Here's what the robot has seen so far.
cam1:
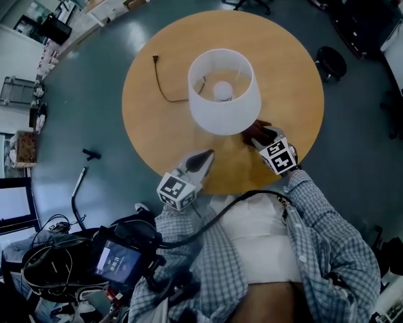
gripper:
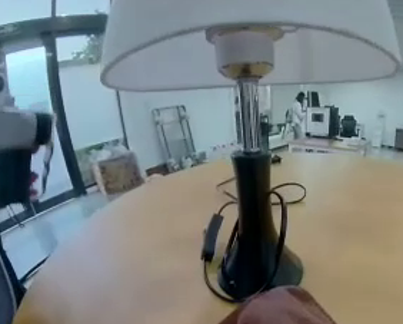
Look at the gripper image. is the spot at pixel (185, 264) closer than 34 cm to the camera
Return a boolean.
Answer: true
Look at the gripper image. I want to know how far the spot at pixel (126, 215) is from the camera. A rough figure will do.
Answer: The spot at pixel (126, 215) has a depth from the camera of 44 cm.
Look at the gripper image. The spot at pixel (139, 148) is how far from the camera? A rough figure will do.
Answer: The spot at pixel (139, 148) sits 378 cm from the camera.
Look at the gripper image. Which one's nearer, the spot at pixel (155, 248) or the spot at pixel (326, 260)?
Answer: Looking at the spot at pixel (155, 248) and the spot at pixel (326, 260), the camera sits closer to the spot at pixel (326, 260).
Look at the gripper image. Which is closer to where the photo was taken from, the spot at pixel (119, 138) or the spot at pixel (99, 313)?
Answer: Depth-wise, of the spot at pixel (119, 138) and the spot at pixel (99, 313), the nearer is the spot at pixel (99, 313).
